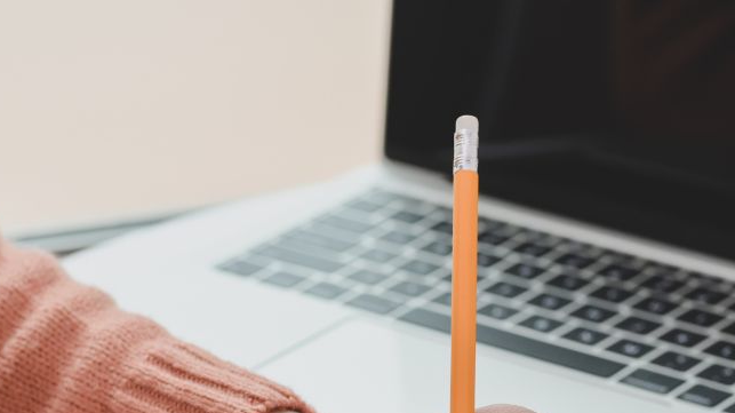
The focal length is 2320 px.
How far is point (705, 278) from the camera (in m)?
0.81
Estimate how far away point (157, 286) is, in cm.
80.2
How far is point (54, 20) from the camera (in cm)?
103.9
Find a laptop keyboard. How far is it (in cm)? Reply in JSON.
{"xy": [624, 316], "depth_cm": 77.7}
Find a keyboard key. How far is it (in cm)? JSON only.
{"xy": [521, 344], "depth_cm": 75.6}
